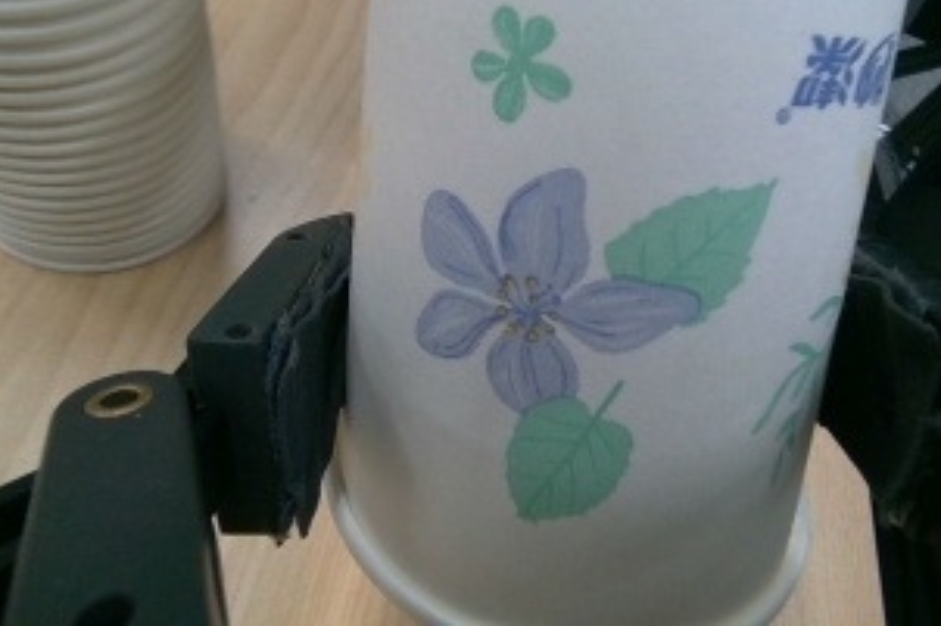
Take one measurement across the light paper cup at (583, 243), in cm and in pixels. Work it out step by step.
Physical size: about 5.4 cm
Edges: (358, 225), (845, 264)
Size in pixels = sqrt((845 - 358)^2 + (264 - 225)^2) = 489 px
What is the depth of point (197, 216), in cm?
20.5
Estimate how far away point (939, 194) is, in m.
0.32
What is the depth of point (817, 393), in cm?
8.0
